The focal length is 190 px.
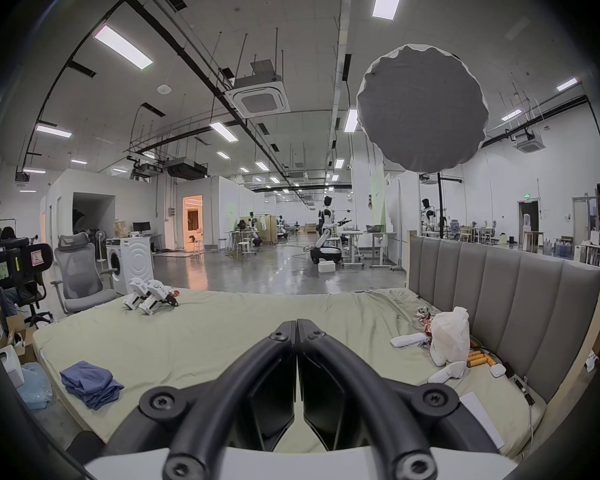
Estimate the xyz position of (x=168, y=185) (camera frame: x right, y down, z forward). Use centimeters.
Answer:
(-536.4, -220.8, 645.1)

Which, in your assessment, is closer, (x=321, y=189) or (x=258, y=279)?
(x=258, y=279)

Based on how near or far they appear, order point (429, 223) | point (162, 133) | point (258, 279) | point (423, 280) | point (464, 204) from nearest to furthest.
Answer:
point (423, 280) → point (258, 279) → point (429, 223) → point (162, 133) → point (464, 204)

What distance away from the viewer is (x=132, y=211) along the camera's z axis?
5.380 metres

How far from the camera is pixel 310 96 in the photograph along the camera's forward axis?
5012 mm

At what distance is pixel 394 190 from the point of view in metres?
3.532

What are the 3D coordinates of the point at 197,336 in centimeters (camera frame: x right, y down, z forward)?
(-43.2, 40.6, 67.4)

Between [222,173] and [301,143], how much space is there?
12.188 feet

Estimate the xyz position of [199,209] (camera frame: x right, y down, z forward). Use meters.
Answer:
(-4.065, -1.242, 7.067)

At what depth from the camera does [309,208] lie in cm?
747.1

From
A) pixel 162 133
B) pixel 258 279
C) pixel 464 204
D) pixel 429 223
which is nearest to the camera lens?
pixel 258 279

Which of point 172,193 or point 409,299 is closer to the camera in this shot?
point 409,299

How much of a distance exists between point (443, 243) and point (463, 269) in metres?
0.199

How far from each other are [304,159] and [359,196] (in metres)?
3.422

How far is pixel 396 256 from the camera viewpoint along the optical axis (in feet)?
11.767

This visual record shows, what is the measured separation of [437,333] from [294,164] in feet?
27.327

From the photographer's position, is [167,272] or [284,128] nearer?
[167,272]

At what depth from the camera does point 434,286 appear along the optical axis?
80.6 centimetres

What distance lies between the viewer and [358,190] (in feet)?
19.147

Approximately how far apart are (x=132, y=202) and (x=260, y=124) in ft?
19.097

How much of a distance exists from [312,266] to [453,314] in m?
3.863

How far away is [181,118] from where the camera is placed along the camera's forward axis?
523.0 cm

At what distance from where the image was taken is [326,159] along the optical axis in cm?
740.4
